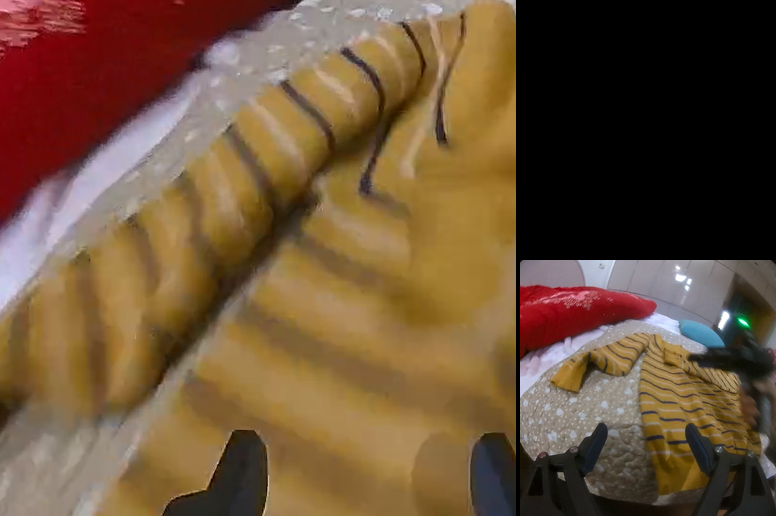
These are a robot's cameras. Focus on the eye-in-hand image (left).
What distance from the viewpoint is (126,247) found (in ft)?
1.04

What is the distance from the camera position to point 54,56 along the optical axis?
0.44 meters

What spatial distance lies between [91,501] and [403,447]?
0.460ft

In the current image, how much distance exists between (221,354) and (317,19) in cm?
30.1

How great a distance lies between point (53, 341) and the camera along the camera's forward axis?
289mm

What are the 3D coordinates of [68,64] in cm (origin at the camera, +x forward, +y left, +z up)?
(44.4, 16.0, 15.8)

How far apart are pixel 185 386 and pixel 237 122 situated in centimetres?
15.8

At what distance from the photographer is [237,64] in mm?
426

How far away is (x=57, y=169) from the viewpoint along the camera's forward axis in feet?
1.54

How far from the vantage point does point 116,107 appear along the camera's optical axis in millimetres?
481

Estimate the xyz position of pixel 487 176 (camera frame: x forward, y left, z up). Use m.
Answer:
(0.240, -0.099, 0.037)

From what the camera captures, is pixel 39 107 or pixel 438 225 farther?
pixel 39 107

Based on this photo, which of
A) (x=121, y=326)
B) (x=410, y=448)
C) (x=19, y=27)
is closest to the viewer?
(x=410, y=448)

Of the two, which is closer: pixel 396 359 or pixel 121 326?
pixel 396 359

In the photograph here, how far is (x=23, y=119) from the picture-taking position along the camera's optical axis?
1.454ft

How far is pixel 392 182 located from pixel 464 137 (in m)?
0.04

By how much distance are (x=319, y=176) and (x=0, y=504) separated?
0.23 meters

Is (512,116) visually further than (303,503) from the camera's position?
Yes

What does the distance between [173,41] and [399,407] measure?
39.6 cm

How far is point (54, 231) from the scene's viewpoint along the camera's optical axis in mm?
397

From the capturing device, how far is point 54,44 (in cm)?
43.4

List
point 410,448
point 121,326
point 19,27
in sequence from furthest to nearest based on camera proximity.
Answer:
point 19,27
point 121,326
point 410,448

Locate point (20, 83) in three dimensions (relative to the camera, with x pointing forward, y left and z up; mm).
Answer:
(433, 197, 140)
